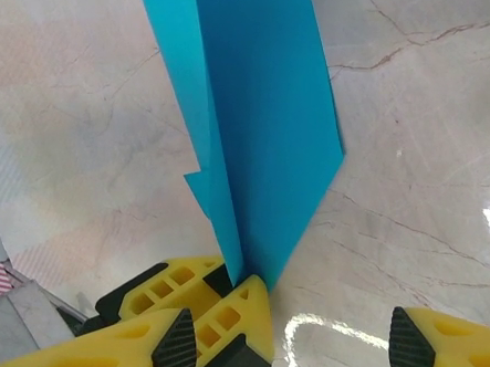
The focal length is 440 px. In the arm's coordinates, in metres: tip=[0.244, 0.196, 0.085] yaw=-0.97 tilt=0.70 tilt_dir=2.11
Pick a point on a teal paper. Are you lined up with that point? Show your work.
Teal paper: at (257, 103)
Where the gripper would land if lowered straight down: (437, 197)
Gap right in the picture: about -0.081 m
Gap up in the picture: about 0.019 m
Picture right, in the arm's axes = (cos(yaw), sin(yaw)) = (cos(-0.97), sin(-0.97)) = (0.565, -0.825)
Picture up, in the arm's axes = (-sin(yaw), cos(yaw)) = (0.825, 0.565)
Move = gap right * picture right + gap up * picture up = -0.081 * (0.565, -0.825) + 0.019 * (0.825, 0.565) = (-0.030, 0.078) m
Goal = tip + move = (0.244, 0.196) + (-0.030, 0.078) = (0.214, 0.274) m
Length of the move = sqrt((-0.030)^2 + 0.078^2) = 0.084 m
Lined up (within 0.02 m)? 0.084 >= 0.02, so no
